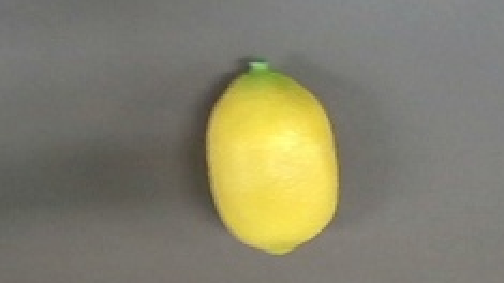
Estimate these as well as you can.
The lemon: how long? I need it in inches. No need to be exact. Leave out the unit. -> 4
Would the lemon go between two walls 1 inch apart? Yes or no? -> No.
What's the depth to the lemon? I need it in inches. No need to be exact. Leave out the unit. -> 15
